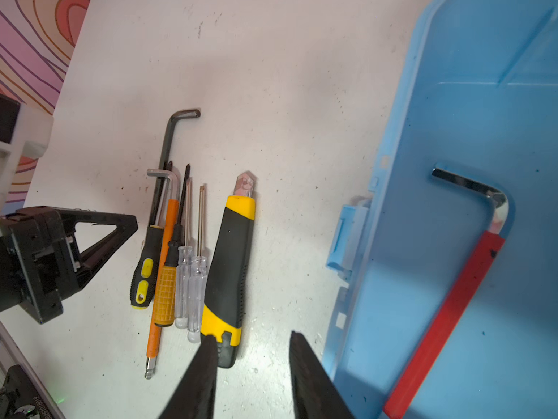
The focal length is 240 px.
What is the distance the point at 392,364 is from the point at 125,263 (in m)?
0.292

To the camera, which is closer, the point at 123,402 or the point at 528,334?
the point at 528,334

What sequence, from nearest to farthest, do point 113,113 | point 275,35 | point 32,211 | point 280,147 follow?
point 32,211 → point 280,147 → point 275,35 → point 113,113

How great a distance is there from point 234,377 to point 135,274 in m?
0.140

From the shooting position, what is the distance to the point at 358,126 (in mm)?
214

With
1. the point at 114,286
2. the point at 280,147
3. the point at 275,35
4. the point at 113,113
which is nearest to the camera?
the point at 280,147

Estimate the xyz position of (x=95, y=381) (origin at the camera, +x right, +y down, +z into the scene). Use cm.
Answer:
(-22.5, 19.6, 27.1)

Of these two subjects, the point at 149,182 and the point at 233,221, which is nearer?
the point at 233,221

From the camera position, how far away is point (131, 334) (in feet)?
0.863

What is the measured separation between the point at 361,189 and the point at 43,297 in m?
0.243

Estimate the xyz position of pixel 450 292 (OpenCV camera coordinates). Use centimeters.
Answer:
(10.8, 5.0, 17.0)

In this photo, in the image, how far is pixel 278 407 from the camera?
0.658 ft

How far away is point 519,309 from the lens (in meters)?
0.165

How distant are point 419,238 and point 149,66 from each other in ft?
1.237

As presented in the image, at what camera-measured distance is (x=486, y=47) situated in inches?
6.40

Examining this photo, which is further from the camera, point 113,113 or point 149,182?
point 113,113

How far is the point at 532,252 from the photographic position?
16.7 centimetres

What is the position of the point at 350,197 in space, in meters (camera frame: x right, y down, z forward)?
(0.057, -0.009, 0.208)

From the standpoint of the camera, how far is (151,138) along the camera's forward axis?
30.0cm

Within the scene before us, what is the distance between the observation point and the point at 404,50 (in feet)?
0.693

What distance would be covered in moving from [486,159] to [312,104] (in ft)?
0.438

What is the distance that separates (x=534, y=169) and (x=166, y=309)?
0.299 metres

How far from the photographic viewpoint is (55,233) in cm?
15.5
